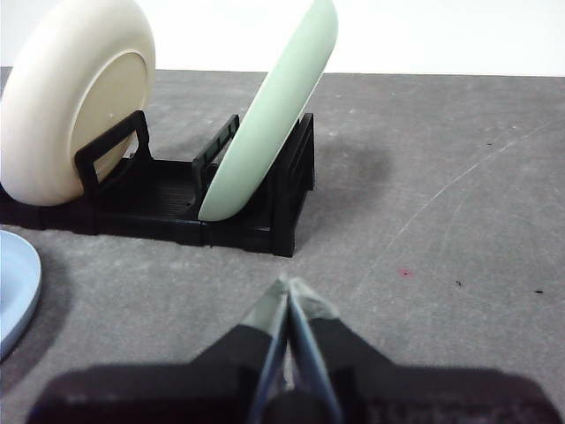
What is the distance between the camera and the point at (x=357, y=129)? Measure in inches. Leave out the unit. 21.0
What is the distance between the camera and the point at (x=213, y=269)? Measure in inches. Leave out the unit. 12.5
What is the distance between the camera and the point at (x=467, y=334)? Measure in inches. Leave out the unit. 10.1
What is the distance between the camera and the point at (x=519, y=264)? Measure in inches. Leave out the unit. 12.0
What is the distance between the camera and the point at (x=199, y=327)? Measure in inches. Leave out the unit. 10.7
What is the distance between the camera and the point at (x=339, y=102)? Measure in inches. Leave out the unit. 24.3
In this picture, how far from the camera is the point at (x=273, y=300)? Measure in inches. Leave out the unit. 4.3
